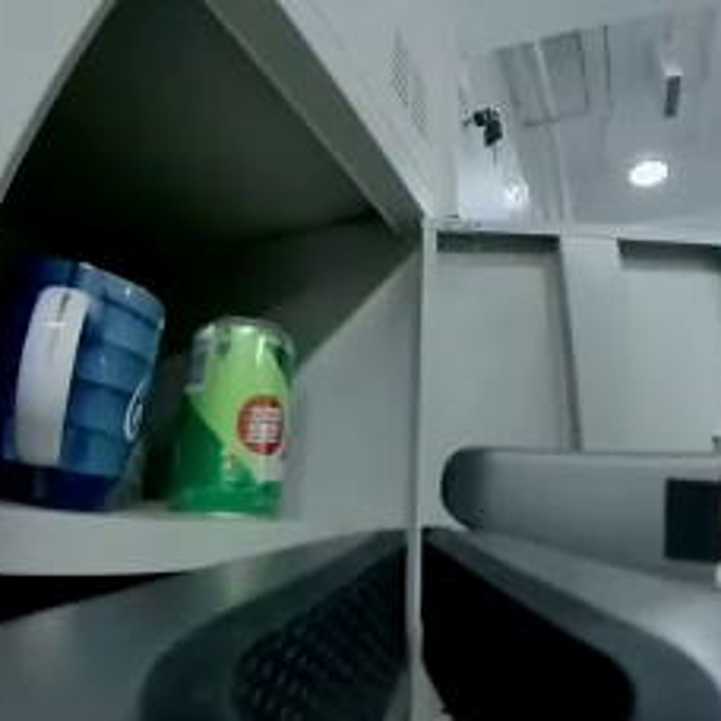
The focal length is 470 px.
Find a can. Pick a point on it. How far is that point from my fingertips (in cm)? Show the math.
Where the fingertips would meet: pixel (444, 521), depth ≈ 11.0 cm
Can: pixel (229, 469), depth ≈ 23.5 cm
Ahead = object depth − fingertip depth = 23.5 − 11.0 = 12.5 cm
Right of the fingertips ≈ -10.4 cm
Down from the fingertips ≈ 3.5 cm
Total distance = √(ahead² + right² + down²) = √(12.5² + (-10.4)² + 3.5²) = 16.6 cm
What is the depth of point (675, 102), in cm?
391.1
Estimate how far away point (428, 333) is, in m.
0.30
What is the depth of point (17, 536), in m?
0.11
